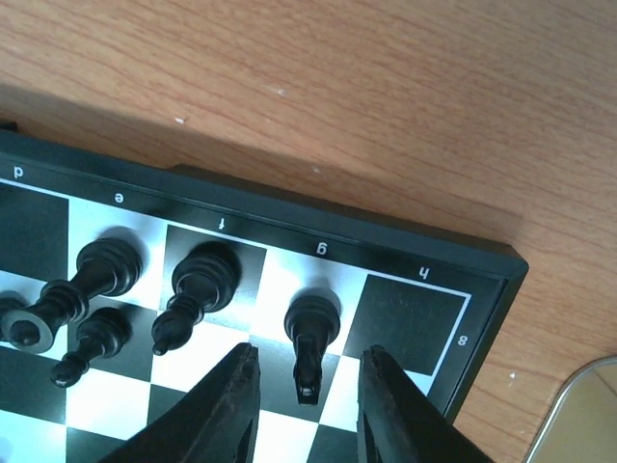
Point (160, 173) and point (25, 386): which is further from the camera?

point (25, 386)

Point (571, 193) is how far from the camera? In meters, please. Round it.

0.12

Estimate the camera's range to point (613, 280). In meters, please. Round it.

0.13

